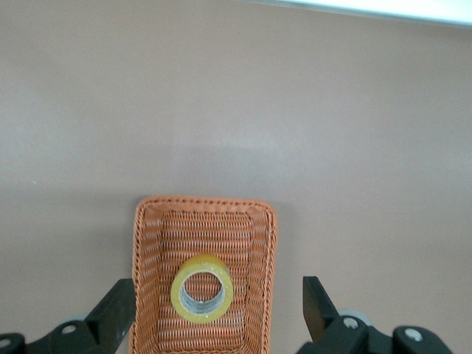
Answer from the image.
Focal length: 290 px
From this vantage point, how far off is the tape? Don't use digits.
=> Fifty-two centimetres.
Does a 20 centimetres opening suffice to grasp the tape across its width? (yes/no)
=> Yes.
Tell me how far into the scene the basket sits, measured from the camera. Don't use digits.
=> Fifty-four centimetres.
